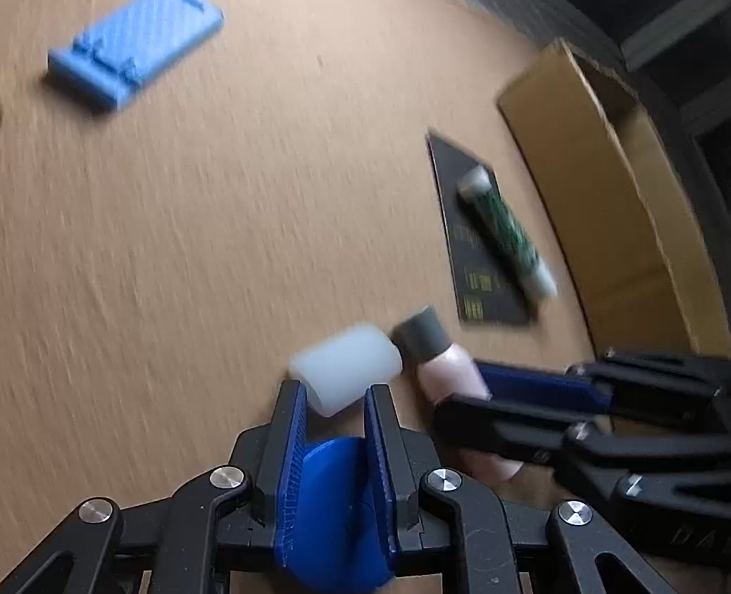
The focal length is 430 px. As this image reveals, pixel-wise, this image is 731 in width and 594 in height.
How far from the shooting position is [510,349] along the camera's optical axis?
0.647 feet

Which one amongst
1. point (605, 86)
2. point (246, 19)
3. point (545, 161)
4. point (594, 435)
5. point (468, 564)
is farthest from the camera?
point (605, 86)

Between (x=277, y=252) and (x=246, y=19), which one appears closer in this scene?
(x=277, y=252)

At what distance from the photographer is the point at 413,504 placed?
0.071 metres

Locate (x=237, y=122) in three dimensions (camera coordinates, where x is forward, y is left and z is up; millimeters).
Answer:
(153, 49, 67)

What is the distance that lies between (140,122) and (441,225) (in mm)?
135

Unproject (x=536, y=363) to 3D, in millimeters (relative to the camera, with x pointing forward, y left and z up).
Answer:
(206, -87, -34)

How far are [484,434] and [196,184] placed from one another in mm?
126

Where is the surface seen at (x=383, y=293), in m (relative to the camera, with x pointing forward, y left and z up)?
(0.166, -0.007, 0.001)

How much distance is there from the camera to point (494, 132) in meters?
0.256

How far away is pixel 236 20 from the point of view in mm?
171

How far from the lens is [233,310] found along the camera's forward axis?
0.132m

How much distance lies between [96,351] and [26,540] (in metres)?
0.061

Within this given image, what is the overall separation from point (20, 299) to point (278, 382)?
84 mm

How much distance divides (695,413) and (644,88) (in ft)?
3.276

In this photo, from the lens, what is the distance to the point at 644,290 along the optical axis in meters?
0.197

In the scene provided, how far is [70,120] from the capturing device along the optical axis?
11.6 cm

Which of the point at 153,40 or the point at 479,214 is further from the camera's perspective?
the point at 479,214

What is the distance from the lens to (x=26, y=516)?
7.9 centimetres

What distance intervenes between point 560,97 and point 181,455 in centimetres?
26.3

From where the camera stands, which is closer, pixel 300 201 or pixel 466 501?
pixel 466 501

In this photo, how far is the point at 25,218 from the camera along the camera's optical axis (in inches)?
3.98

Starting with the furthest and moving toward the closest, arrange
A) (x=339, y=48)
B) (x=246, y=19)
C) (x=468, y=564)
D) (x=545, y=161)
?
(x=545, y=161), (x=339, y=48), (x=246, y=19), (x=468, y=564)
